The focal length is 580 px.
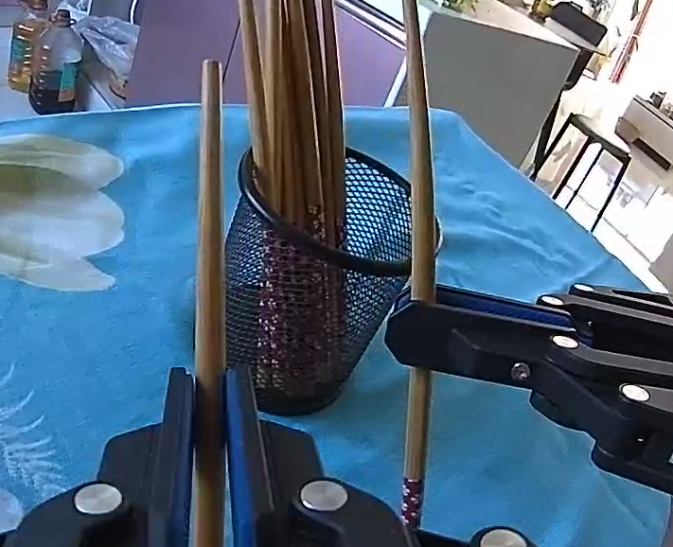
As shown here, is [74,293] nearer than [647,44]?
Yes

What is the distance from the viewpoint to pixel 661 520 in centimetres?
30.6

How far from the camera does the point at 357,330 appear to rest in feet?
0.80

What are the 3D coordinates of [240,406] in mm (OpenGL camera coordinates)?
(-17, -24, -104)

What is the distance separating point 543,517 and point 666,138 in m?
4.83

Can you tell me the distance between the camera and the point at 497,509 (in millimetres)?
270

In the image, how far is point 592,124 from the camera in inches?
93.18

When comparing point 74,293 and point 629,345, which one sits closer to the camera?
point 629,345

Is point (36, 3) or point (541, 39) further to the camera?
point (36, 3)

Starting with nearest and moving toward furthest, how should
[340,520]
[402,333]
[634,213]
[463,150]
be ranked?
1. [340,520]
2. [402,333]
3. [463,150]
4. [634,213]

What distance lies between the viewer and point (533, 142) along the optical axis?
129.2cm

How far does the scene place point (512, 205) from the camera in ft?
1.76

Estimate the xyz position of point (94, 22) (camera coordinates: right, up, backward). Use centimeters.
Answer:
(-73.2, 79.1, -158.3)

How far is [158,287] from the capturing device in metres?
0.29

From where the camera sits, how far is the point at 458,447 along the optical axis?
292 mm

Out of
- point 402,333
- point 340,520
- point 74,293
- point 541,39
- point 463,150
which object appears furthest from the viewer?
point 541,39

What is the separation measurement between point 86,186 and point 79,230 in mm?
38

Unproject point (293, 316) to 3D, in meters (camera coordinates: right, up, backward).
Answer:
(-0.017, -0.018, -0.238)

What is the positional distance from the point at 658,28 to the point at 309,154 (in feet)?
19.71

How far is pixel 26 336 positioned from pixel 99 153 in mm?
152

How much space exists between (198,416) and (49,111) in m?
1.88

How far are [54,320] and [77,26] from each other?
1665mm

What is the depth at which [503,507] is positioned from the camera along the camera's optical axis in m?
0.27
